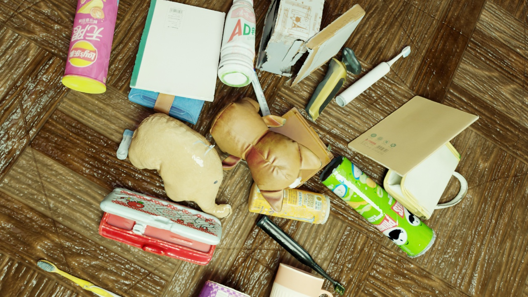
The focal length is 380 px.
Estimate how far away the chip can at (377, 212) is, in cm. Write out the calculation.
Edge pixels: (327, 164), (428, 249)
Real span across the line of sight ≈ 25.7 cm
Span in the image = √((428 - 327)² + (249 - 164)²) = 132 px
Depth = focal length × real span / span in the image = 380 × 25.7 / 132 = 74.0 cm
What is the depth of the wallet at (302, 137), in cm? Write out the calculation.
Edge pixels: (285, 113), (323, 166)
Real span across the line of sight ≈ 13.0 cm
Span in the image = √((323 - 285)² + (166 - 113)²) = 65 px
Depth = focal length × real span / span in the image = 380 × 13.0 / 65 = 76.0 cm
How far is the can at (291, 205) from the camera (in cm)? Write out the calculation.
Edge pixels: (248, 196), (329, 211)
Real span across the line of sight ≈ 15.4 cm
Span in the image = √((329 - 248)² + (211 - 196)²) = 82 px
Depth = focal length × real span / span in the image = 380 × 15.4 / 82 = 71.4 cm
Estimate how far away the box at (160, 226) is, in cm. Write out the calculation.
Edge pixels: (99, 205), (220, 240)
Real span across the line of sight ≈ 21.2 cm
Span in the image = √((220 - 99)² + (240 - 205)²) = 126 px
Depth = focal length × real span / span in the image = 380 × 21.2 / 126 = 63.9 cm
